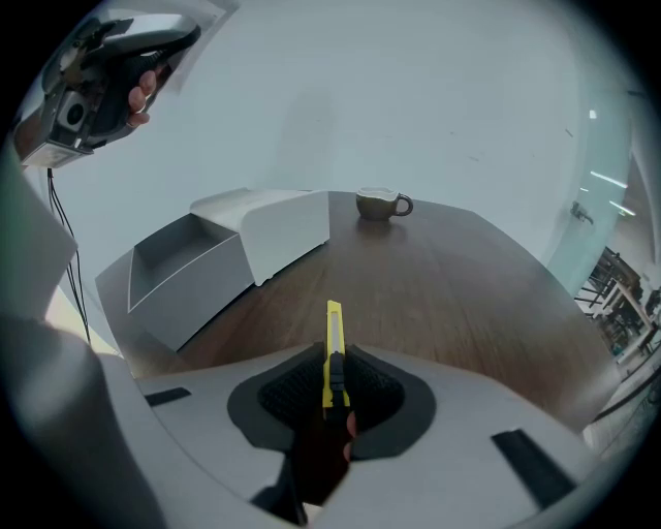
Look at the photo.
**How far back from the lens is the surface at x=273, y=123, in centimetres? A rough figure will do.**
59 centimetres

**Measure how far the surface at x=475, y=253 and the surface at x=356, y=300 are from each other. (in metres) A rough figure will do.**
0.28 metres

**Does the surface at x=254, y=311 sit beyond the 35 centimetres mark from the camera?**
no

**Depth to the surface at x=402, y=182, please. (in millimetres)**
639 millimetres

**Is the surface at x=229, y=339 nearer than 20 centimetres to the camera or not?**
yes

